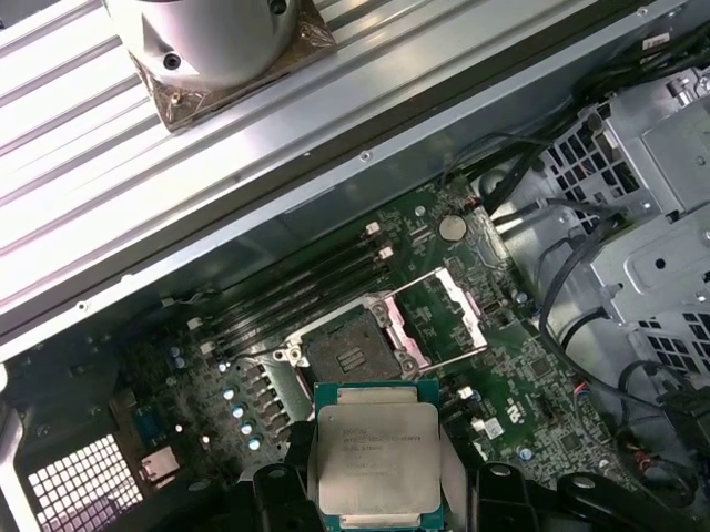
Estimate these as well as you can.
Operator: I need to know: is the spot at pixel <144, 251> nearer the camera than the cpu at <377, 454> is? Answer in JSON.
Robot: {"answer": false}
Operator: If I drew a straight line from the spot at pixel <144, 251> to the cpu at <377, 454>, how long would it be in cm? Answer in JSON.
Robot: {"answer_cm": 12.7}
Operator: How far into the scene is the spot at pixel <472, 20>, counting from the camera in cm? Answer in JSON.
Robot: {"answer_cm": 36.7}
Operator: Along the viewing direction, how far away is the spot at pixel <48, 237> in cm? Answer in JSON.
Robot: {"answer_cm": 36.5}
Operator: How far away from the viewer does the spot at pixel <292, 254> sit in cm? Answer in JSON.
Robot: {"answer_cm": 33.6}
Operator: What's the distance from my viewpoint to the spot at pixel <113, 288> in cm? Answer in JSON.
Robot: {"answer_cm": 18.9}
